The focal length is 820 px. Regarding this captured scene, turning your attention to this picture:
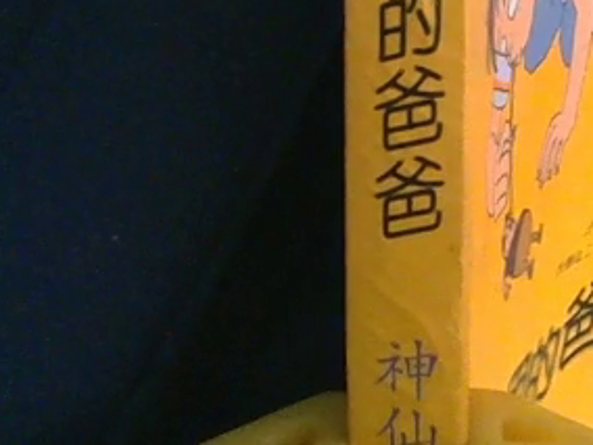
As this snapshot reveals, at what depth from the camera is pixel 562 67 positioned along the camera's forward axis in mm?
139

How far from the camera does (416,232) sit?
0.075 metres

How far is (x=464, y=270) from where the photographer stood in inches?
2.94

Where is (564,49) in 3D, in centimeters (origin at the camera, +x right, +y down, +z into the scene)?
(4.7, -3.0, 13.8)

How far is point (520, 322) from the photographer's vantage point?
147 millimetres

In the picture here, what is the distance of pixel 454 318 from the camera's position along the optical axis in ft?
0.248

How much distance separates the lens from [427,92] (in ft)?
0.233

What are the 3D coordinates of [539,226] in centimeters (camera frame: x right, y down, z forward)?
(4.4, 0.1, 14.5)

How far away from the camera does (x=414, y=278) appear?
7.6 cm

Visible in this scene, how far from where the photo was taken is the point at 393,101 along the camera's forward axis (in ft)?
0.236

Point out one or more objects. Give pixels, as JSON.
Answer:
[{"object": "student bag", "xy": [44, 197]}]
